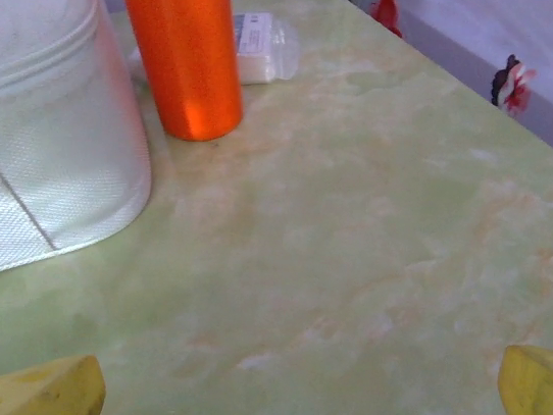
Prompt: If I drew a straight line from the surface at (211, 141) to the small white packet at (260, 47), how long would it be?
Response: 0.084 meters

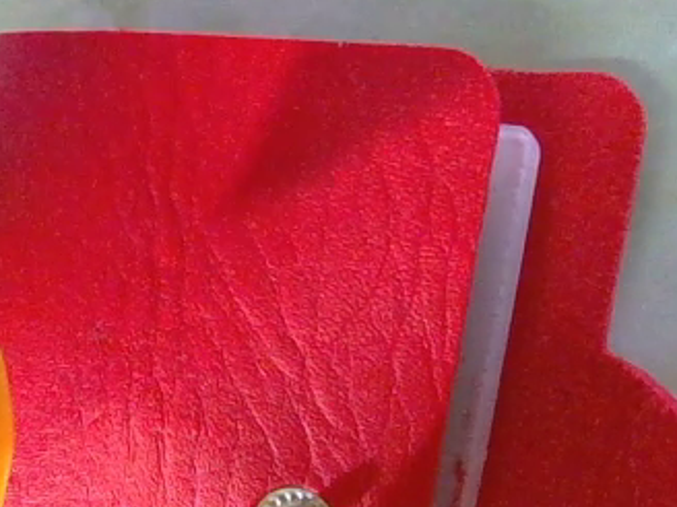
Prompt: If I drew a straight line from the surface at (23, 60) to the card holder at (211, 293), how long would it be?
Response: 0.041 meters

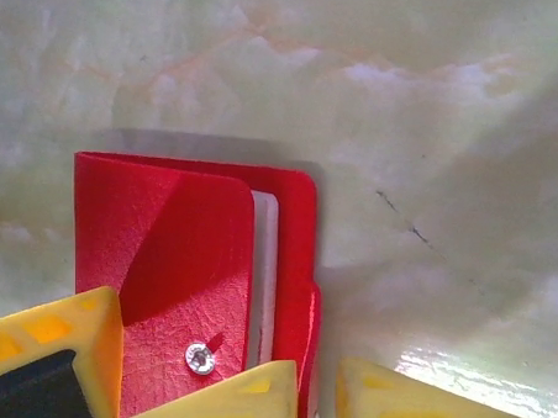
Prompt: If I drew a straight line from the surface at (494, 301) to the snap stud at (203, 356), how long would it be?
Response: 0.080 meters

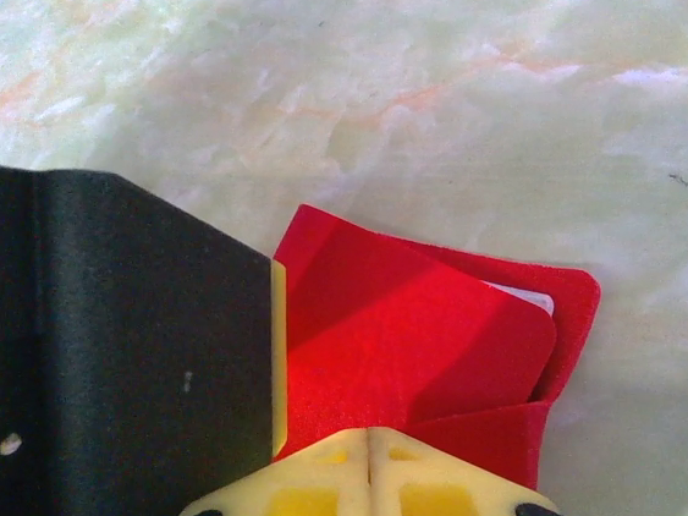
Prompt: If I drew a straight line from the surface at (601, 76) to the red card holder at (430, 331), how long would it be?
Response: 0.084 meters

